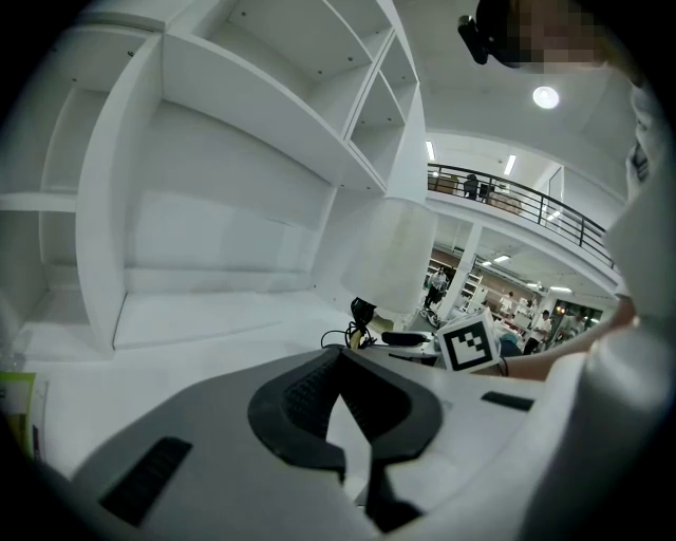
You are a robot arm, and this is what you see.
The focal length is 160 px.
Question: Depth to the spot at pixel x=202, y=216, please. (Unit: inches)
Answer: Its depth is about 14.0in.

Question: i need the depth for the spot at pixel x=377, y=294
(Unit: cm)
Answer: About 24.3cm.

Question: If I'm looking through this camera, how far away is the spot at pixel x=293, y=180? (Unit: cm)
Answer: I'd say 52.7cm.

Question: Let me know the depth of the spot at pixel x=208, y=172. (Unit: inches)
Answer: 12.6in or so.

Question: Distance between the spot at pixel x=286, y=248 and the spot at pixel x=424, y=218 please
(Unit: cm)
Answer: Straight line: 52.8cm.

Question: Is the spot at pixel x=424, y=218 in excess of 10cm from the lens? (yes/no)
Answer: Yes.

